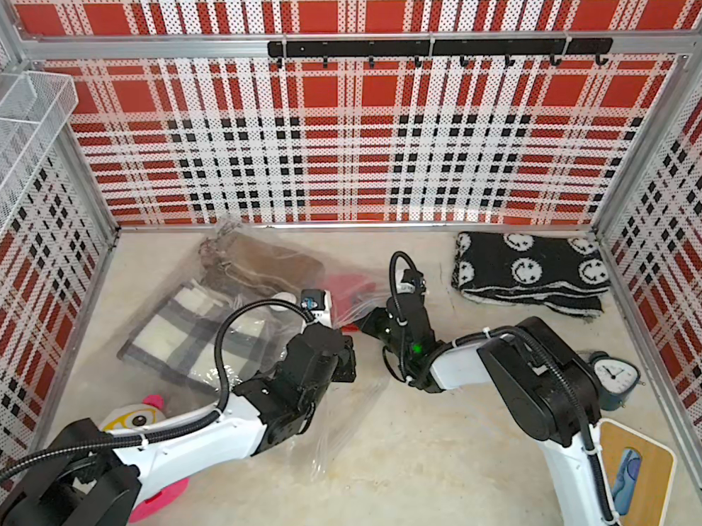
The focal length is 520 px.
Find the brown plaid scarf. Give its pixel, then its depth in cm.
(230, 258), 109.8 cm
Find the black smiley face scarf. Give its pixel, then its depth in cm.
(569, 273), 107.7 cm
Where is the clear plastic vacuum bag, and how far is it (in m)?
(248, 294), 1.054 m
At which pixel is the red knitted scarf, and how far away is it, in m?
(341, 289), 0.904 m
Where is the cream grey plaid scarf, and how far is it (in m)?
(181, 336), 0.969 m
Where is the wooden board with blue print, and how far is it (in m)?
(637, 471), 0.818 m
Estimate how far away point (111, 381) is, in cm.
97.4
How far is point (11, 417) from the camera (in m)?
0.91
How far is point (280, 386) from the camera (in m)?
0.67
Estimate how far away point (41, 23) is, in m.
0.89
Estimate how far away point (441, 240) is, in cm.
121.2
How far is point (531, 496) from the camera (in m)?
0.85
